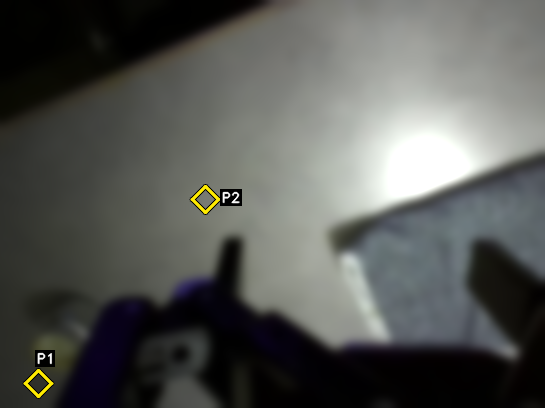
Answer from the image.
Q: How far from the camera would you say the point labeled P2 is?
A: 48.4 cm
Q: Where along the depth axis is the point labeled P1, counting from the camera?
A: 62.4 cm
